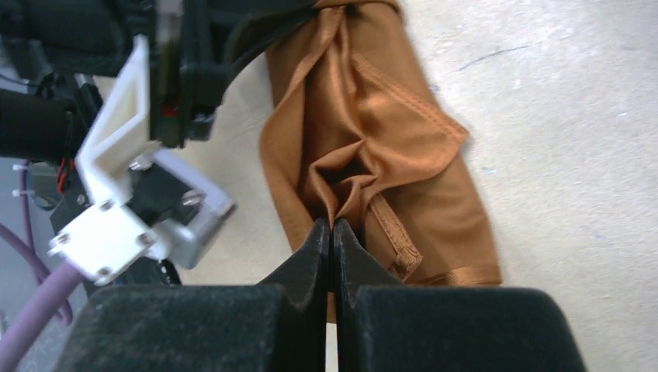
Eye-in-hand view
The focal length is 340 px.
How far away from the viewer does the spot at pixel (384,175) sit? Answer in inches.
7.2 inches from the camera.
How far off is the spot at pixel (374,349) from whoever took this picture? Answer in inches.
Around 1.2 inches.
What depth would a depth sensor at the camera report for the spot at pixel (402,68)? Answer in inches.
Somewhere near 7.4 inches.
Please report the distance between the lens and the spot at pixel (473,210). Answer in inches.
The depth is 6.7 inches.
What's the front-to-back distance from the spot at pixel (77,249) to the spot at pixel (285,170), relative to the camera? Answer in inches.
The spot at pixel (285,170) is farther by 3.9 inches.
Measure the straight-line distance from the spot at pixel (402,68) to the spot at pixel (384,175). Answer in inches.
roughly 2.4 inches
